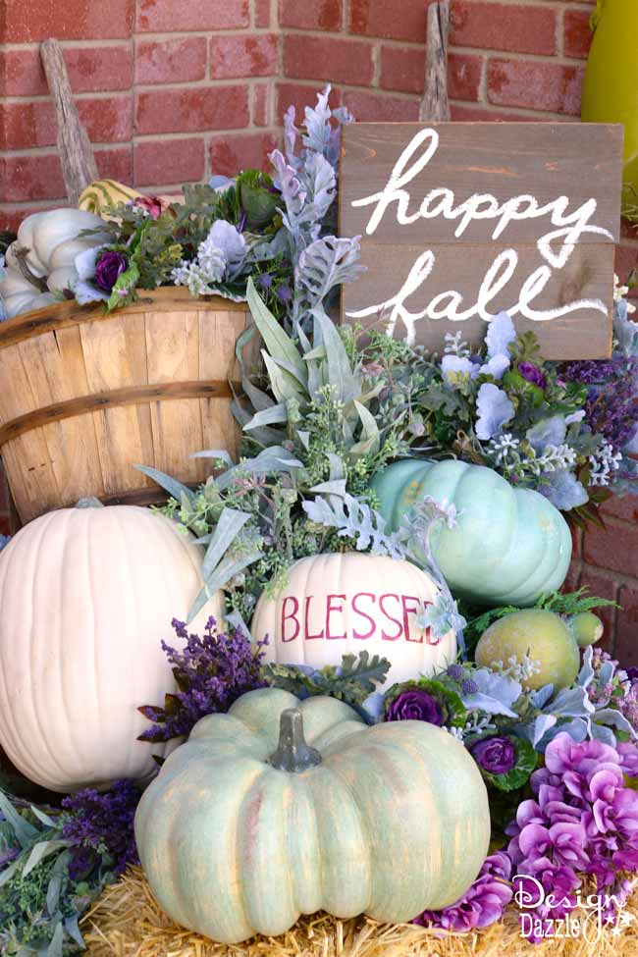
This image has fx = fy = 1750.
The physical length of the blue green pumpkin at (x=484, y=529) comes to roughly twenty-three centimetres.
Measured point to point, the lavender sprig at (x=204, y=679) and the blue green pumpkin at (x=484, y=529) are thirty-five centimetres apart.
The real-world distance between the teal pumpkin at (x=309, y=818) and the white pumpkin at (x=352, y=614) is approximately thirty-one centimetres.
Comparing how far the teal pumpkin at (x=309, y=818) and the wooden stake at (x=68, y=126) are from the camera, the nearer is the teal pumpkin.
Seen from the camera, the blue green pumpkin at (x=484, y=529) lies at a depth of one hundred ninety-one centimetres.
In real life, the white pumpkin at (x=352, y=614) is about twenty-one centimetres long.
